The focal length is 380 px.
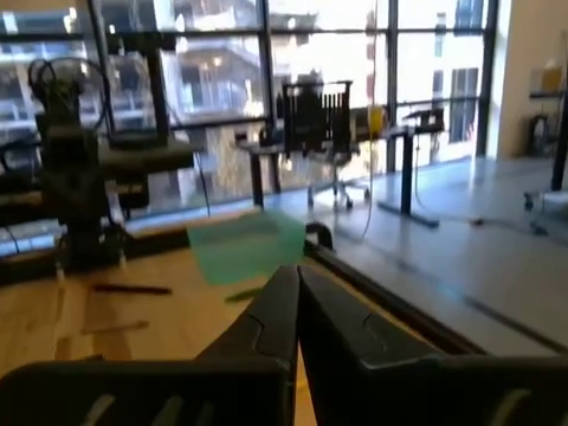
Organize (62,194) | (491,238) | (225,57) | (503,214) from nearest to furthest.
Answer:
(62,194), (491,238), (503,214), (225,57)

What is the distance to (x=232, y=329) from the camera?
2.63 inches

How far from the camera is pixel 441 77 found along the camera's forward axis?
16.222 feet

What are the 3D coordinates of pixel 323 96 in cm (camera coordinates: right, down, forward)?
(25.5, -76.1, 251.6)

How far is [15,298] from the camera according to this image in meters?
0.585

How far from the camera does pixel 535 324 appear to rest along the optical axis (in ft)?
6.141

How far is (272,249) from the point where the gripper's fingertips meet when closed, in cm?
52.4

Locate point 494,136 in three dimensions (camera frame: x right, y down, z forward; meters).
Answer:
(2.885, -1.052, 5.400)

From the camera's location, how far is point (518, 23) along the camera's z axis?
504.3 cm

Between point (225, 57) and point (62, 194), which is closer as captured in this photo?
point (62, 194)

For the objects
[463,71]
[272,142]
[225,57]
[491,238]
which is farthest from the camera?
[463,71]

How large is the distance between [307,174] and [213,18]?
5.872ft

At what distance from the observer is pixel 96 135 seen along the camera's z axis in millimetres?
517

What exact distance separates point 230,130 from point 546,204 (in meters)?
2.848

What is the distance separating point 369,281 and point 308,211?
3207 millimetres

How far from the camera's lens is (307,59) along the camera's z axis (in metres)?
4.062

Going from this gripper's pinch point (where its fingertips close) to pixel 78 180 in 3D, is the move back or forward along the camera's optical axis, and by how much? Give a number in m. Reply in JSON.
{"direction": "forward", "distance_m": 0.369}

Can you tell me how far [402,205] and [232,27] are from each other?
7.575 feet

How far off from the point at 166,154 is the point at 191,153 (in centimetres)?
7.3

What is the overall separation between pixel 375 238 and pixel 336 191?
1.056 meters

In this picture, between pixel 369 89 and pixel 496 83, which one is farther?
pixel 496 83

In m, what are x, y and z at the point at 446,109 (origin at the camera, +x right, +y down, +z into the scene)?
(2.130, -1.362, 5.130)

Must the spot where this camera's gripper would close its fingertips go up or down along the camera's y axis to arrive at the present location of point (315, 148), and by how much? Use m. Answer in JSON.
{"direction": "up", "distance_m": 0.450}

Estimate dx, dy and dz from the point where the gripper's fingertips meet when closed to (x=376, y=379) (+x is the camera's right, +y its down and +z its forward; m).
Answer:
(0.008, 0.004, -0.058)

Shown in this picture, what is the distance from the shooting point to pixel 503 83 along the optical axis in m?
5.181

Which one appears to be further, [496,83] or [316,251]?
[496,83]

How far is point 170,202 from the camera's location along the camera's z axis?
363.5 cm
